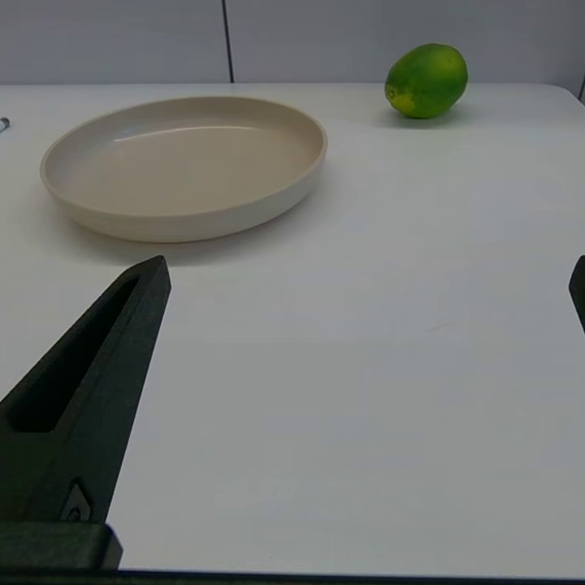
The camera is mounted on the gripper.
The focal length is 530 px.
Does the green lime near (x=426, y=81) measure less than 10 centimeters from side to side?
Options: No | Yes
Yes
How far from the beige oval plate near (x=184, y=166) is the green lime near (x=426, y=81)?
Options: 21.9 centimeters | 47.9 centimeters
21.9 centimeters
